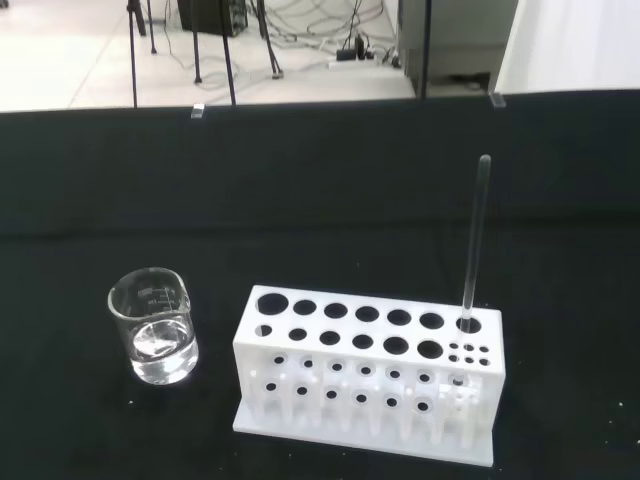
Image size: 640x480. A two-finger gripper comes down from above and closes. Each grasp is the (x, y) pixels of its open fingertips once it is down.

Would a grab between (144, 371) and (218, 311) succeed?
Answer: No

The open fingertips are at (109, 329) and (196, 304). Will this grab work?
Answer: Yes

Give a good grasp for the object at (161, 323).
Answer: [[104, 327], [198, 297]]

